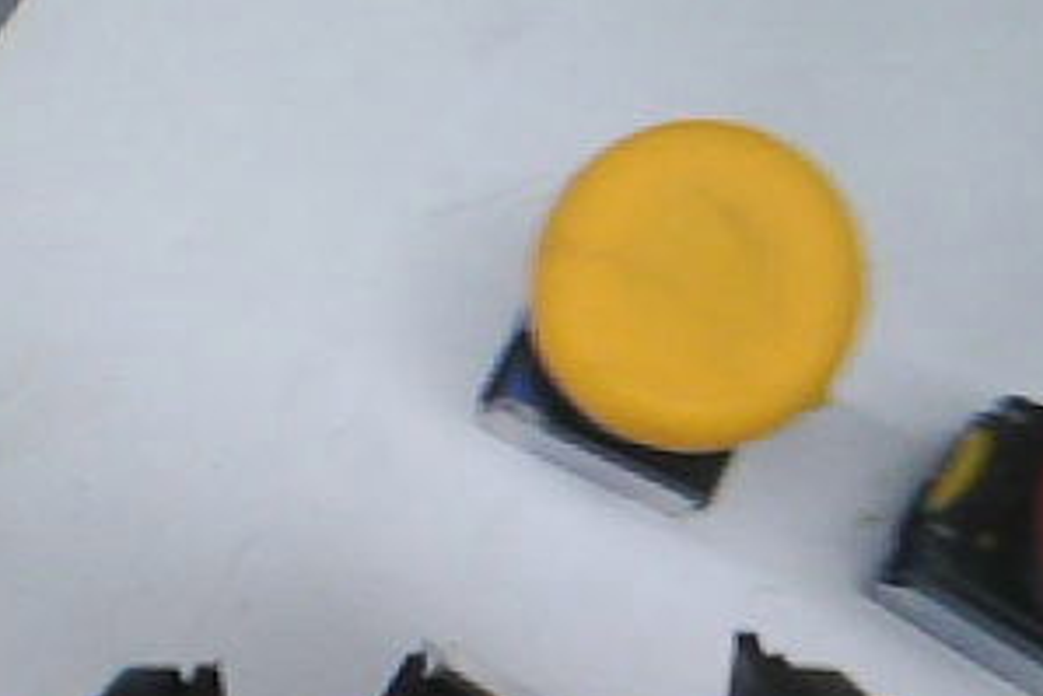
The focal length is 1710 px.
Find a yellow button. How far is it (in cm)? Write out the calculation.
Location: (701, 274)
Endpoints: (624, 436), (774, 136)
Apparent span = sqrt((774 - 624)^2 + (436 - 136)^2) = 335 px
Actual span: about 3.8 cm
Depth = focal length * actual span / apparent span = 1710 * 3.8 / 335 = 19.4 cm
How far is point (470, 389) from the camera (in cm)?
26.2
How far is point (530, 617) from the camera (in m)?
0.256
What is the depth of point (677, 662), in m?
0.256
